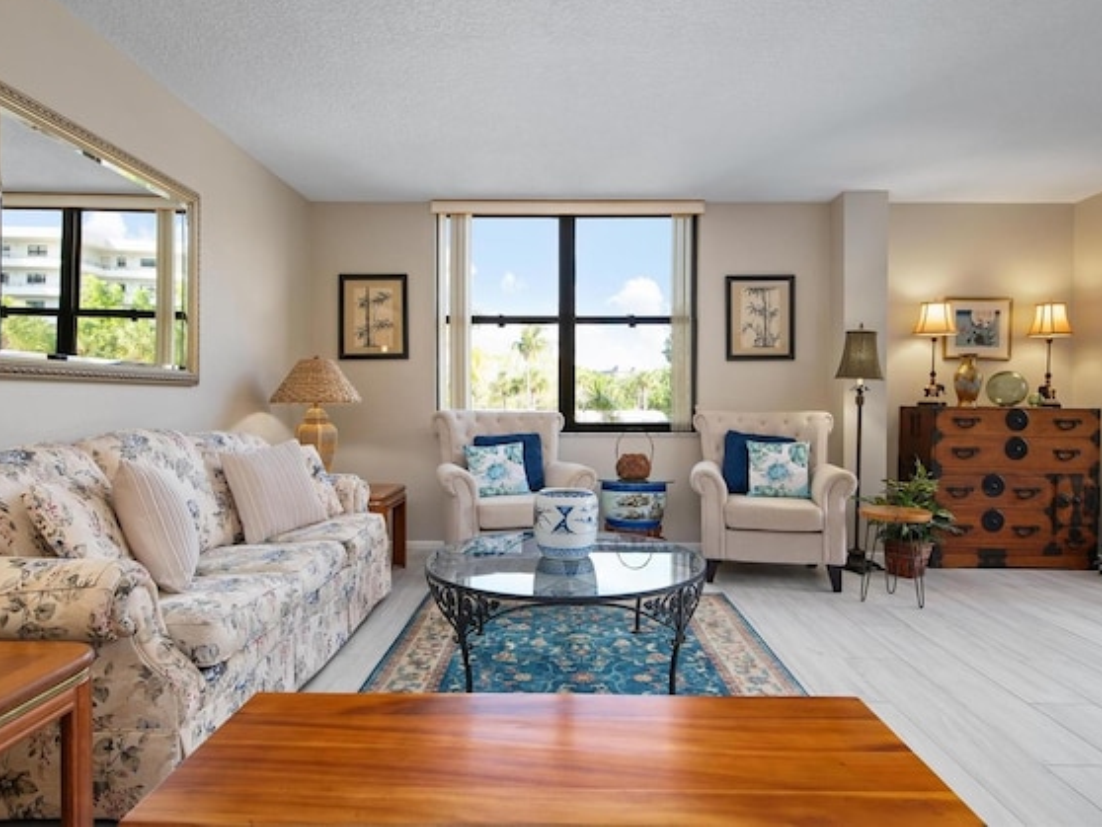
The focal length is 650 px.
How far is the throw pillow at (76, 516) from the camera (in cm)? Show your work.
Opposite edges: (24, 493), (128, 556)
True size ≈ 33.2 cm
Size in pixels = √((128 − 24)² + (556 − 493)²) = 122 px
Depth = focal length × true size ÷ size in pixels = 650 × 33.2 ÷ 122 = 176.9 cm
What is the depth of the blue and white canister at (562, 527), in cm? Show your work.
Opposite edges: (566, 488), (566, 557)
True size ≈ 26.5 cm
Size in pixels = 557 − 488 = 69 px
Depth = focal length × true size ÷ size in pixels = 650 × 26.5 ÷ 69 = 249.6 cm
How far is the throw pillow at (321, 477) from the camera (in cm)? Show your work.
Opposite edges: (307, 444), (337, 516)
True size ≈ 38.9 cm
Size in pixels = √((337 − 307)² + (516 − 444)²) = 78 px
Depth = focal length × true size ÷ size in pixels = 650 × 38.9 ÷ 78 = 324.2 cm
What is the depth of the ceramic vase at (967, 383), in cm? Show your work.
Opposite edges: (968, 353), (968, 406)
True size ≈ 35.6 cm
Size in pixels = 406 − 353 = 53 px
Depth = focal length × true size ÷ size in pixels = 650 × 35.6 ÷ 53 = 436.6 cm
